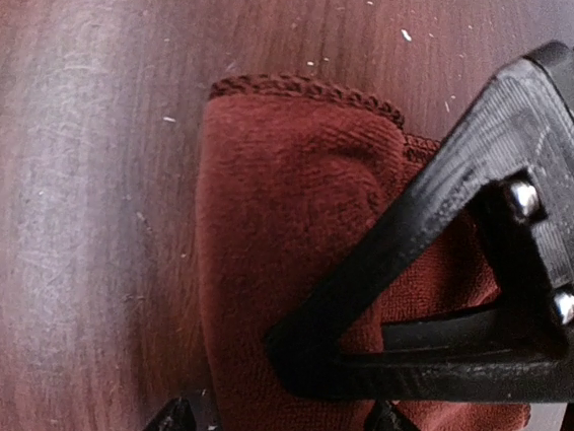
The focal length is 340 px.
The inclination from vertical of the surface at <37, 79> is 90 degrees.
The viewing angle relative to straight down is 21 degrees.
